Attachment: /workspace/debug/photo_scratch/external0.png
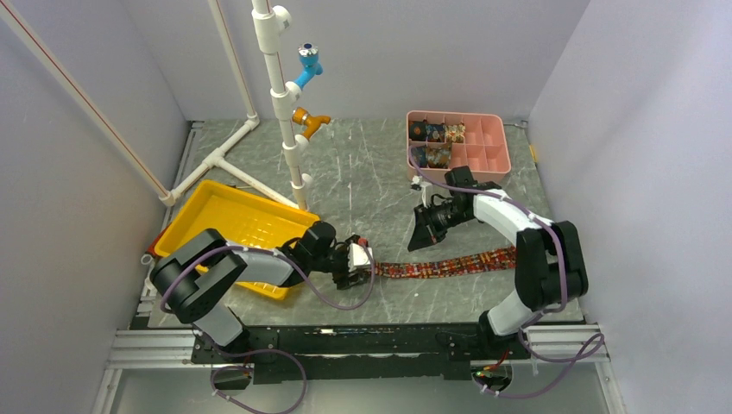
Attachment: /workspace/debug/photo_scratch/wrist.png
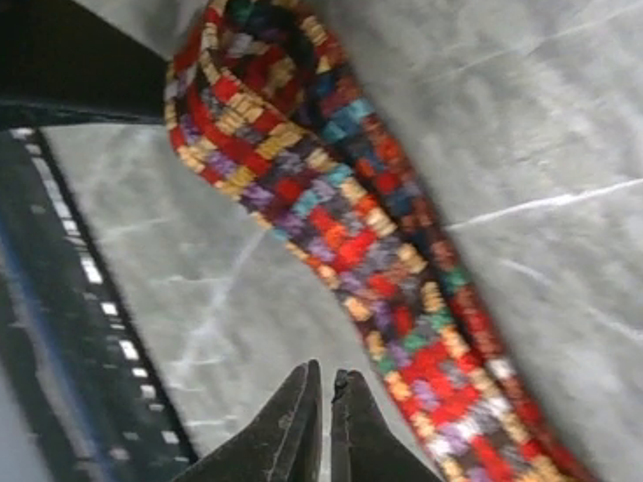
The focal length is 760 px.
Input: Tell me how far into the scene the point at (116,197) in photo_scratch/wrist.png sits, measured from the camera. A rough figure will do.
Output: About 330 millimetres.
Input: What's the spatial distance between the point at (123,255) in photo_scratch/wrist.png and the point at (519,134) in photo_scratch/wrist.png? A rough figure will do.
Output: About 194 millimetres.
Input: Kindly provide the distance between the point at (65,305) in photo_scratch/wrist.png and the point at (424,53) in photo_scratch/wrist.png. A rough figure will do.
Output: About 231 millimetres.
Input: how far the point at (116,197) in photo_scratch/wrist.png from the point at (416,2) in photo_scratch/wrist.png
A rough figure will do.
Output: About 168 millimetres.
